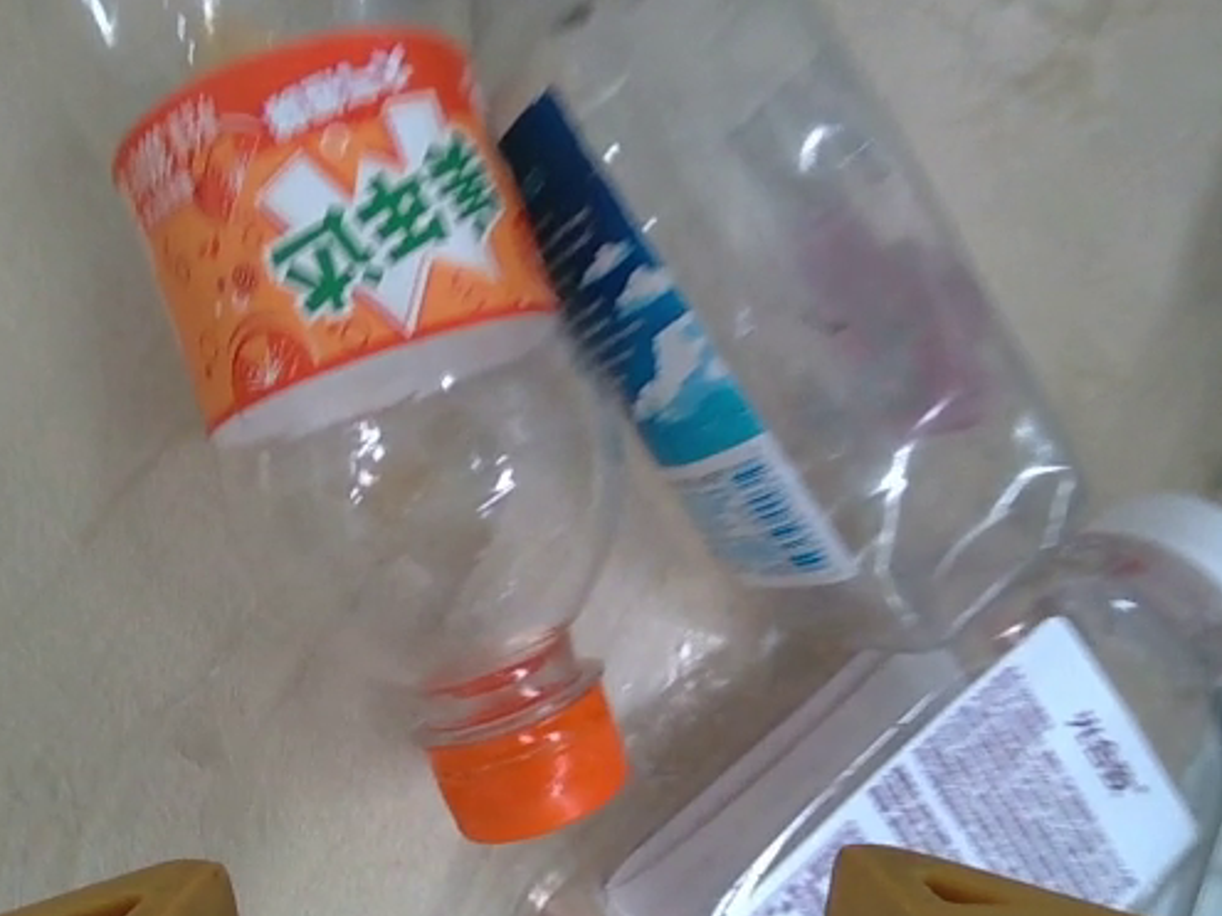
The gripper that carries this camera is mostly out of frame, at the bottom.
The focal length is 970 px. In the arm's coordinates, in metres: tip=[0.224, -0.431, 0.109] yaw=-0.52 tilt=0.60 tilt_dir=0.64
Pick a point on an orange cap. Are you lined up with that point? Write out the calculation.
Orange cap: at (527, 759)
Where the gripper would land if lowered straight down: (395, 767)
Error right in the picture ~ 0.014 m
Error up in the picture ~ 0.007 m
Picture right, in the arm's axes = (cos(yaw), sin(yaw)) = (cos(-0.52), sin(-0.52)) = (0.868, -0.497)
Picture up, in the arm's axes = (-sin(yaw), cos(yaw)) = (0.497, 0.868)
Move = error right * picture right + error up * picture up = 0.014 * (0.868, -0.497) + 0.007 * (0.497, 0.868) = (0.016, -0.001) m
New position = tip + move = (0.224, -0.431) + (0.016, -0.001) = (0.240, -0.432) m
Distance to move = sqrt(0.016**2 + (-0.001)**2) = 0.016 m
Lined up (within 0.02 m)? 0.016 < 0.02, so yes
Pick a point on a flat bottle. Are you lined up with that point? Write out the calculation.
Flat bottle: at (971, 820)
Where the gripper would land if lowered straight down: (395, 767)
Error right in the picture ~ 0.094 m
Error up in the picture ~ -0.007 m
Picture right, in the arm's axes = (cos(yaw), sin(yaw)) = (cos(-0.52), sin(-0.52)) = (0.868, -0.497)
Picture up, in the arm's axes = (-sin(yaw), cos(yaw)) = (0.497, 0.868)
Move = error right * picture right + error up * picture up = 0.094 * (0.868, -0.497) + (-0.007) * (0.497, 0.868) = (0.078, -0.053) m
New position = tip + move = (0.224, -0.431) + (0.078, -0.053) = (0.302, -0.484) m
Distance to move = sqrt(0.078**2 + (-0.053)**2) = 0.094 m
Lined up (within 0.02 m)? 0.094 >= 0.02, so no
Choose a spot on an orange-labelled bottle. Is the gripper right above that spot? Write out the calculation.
Orange-labelled bottle: at (366, 376)
Where the gripper would land if lowered straight down: (395, 767)
Error right in the picture ~ -0.013 m
Error up in the picture ~ 0.058 m
Picture right, in the arm's axes = (cos(yaw), sin(yaw)) = (cos(-0.52), sin(-0.52)) = (0.868, -0.497)
Picture up, in the arm's axes = (-sin(yaw), cos(yaw)) = (0.497, 0.868)
Move = error right * picture right + error up * picture up = -0.013 * (0.868, -0.497) + 0.058 * (0.497, 0.868) = (0.018, 0.057) m
New position = tip + move = (0.224, -0.431) + (0.018, 0.057) = (0.242, -0.374) m
Distance to move = sqrt(0.018**2 + 0.057**2) = 0.060 m
Lined up (within 0.02 m)? 0.060 >= 0.02, so no
